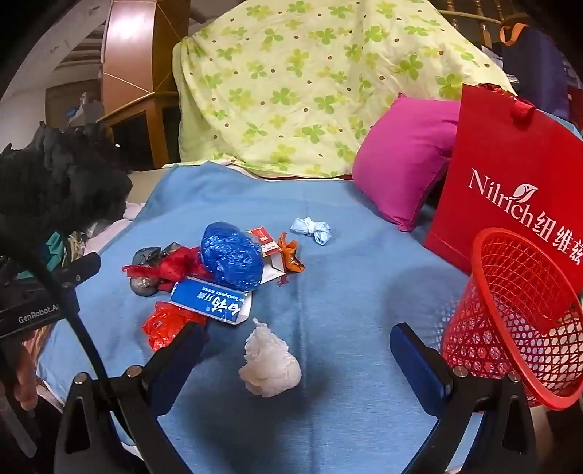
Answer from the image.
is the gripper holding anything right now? no, nothing
Let me check the distance from pixel 304,202 to the light-blue knotted scrap at 312,230. I need it in cm. Answer in a sentence. Taking depth into account, pixel 304,202 and the light-blue knotted scrap at 312,230 are 17.3 centimeters apart.
Find the distance between the light-blue knotted scrap at 312,230 and the camera. I need it in cm. Answer in a sentence. From the viewpoint of this photo, the light-blue knotted scrap at 312,230 is 41.6 centimeters away.
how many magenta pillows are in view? one
Give me the depth of the orange scrap at 290,255. I need it in cm. Answer in a sentence. The camera is separated from the orange scrap at 290,255 by 32.2 centimeters.
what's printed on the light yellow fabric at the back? green leaf or flower shapes
Compute the depth of the blue toothpaste box at 211,303 in camera coordinates. I need it in cm. Answer in a sentence. Judging by eye, the blue toothpaste box at 211,303 is 24.3 centimeters from the camera.
